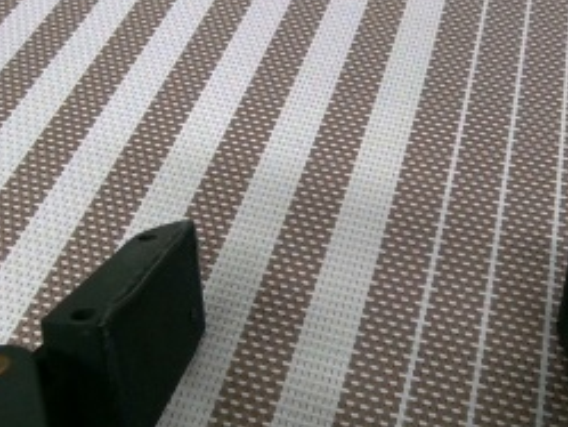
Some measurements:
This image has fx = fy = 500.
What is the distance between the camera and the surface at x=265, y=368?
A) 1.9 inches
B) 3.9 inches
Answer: B
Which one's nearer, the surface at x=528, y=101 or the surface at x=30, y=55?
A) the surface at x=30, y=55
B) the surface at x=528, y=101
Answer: B
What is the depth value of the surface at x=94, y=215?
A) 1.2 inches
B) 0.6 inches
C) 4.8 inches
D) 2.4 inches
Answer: C
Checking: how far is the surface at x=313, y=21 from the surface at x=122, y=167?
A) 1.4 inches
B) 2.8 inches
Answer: B
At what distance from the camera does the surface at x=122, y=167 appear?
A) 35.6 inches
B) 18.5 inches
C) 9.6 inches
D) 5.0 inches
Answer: D
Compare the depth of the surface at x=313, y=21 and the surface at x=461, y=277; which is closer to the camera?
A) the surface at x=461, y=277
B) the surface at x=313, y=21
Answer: A
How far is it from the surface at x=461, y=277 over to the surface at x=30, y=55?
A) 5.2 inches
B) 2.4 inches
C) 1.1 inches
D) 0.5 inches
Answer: A
